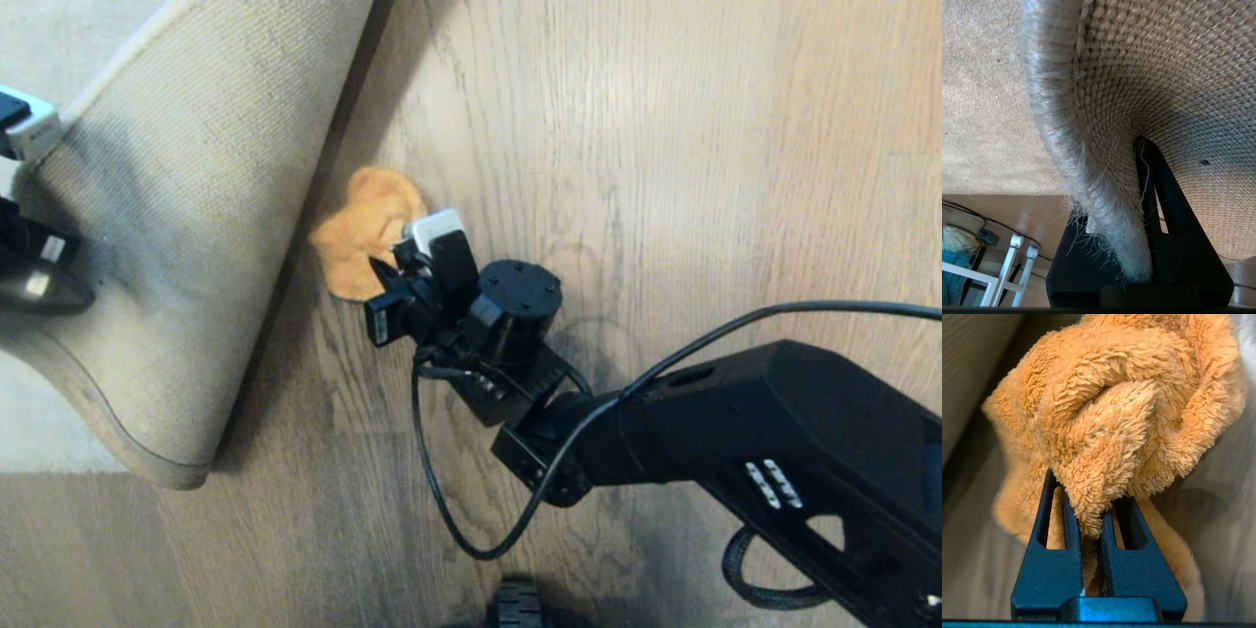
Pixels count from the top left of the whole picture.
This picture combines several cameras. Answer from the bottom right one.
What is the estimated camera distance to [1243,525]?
0.144m

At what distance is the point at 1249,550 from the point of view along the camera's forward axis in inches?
5.61

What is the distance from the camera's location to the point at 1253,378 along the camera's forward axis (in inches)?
5.78

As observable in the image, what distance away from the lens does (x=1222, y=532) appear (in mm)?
148

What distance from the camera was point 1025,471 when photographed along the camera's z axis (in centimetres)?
13.5

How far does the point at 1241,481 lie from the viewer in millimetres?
146
